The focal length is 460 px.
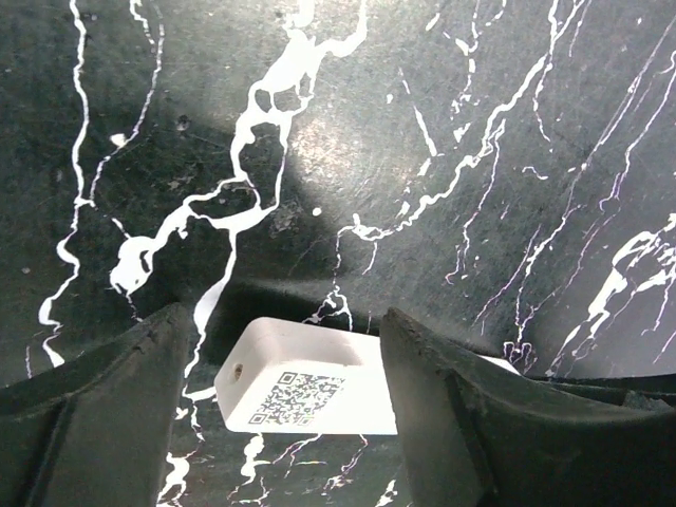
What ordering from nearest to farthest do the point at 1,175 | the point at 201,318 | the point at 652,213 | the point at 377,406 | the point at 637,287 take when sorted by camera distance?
the point at 1,175, the point at 201,318, the point at 377,406, the point at 652,213, the point at 637,287

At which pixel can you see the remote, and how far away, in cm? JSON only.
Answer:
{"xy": [304, 386], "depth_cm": 14.6}

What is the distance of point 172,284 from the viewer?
0.452 ft

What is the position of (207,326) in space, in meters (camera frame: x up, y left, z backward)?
(-0.025, 0.045, -0.152)

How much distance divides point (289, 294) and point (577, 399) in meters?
0.098

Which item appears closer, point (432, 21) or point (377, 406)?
point (432, 21)

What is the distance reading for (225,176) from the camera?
0.125 meters

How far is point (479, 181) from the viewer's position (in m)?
0.163

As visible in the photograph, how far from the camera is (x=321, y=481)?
237 millimetres

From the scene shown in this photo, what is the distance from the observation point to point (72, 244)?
0.118 m

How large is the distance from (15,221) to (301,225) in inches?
3.14

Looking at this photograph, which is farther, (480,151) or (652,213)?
(652,213)

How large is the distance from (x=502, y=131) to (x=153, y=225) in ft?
0.374

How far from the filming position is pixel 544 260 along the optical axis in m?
0.202

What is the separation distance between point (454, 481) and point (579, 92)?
133 mm

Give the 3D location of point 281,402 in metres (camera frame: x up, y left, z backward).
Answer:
(-0.049, 0.019, -0.147)

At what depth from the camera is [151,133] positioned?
111mm

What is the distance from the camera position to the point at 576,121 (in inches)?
6.51
